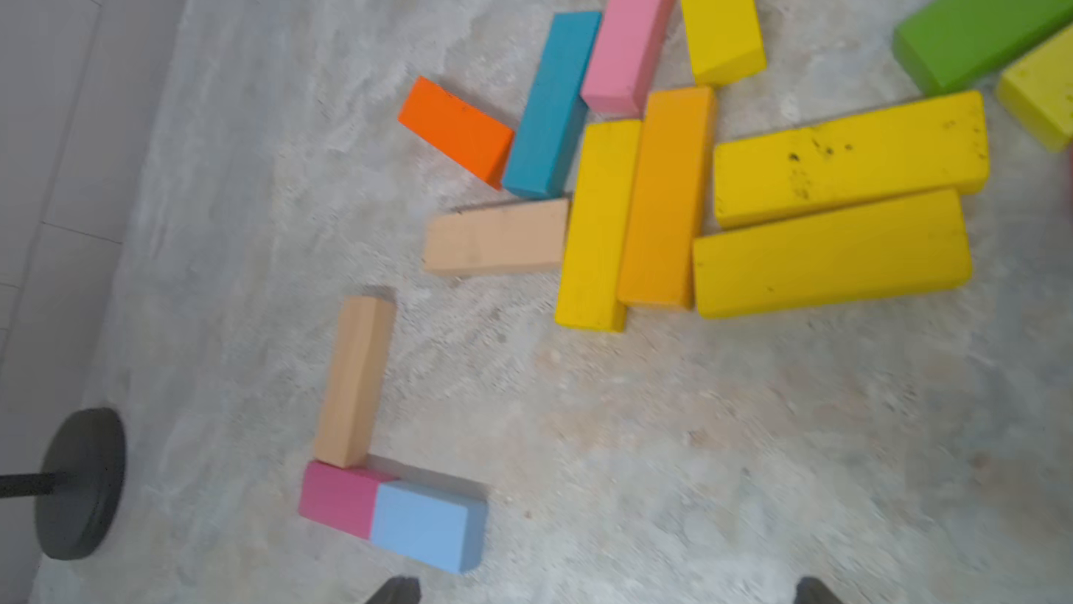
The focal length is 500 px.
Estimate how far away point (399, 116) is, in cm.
30.6
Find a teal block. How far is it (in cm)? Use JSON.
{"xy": [553, 105], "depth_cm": 25.3}
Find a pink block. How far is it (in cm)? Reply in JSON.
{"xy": [629, 37], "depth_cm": 23.8}
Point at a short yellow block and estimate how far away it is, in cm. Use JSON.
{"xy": [721, 4], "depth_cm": 21.9}
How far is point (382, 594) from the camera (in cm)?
8.7
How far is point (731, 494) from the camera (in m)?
0.194
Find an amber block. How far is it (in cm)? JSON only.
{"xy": [668, 194], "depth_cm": 21.3}
